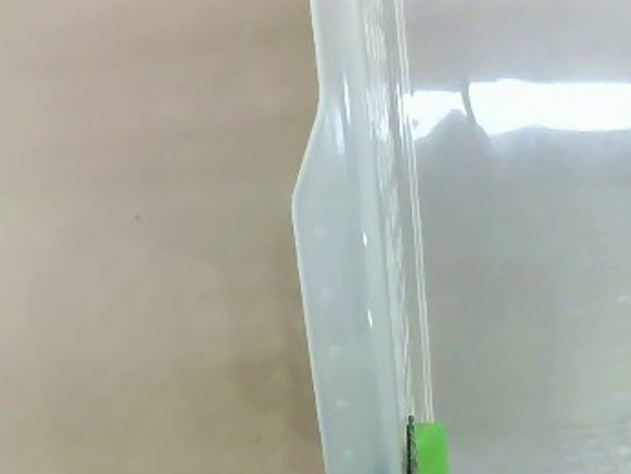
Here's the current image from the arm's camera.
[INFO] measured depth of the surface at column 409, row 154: 0.17 m.
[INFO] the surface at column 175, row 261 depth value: 0.19 m.
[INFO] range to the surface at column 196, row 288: 0.19 m.
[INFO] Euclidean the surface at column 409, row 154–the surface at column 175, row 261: 0.07 m.
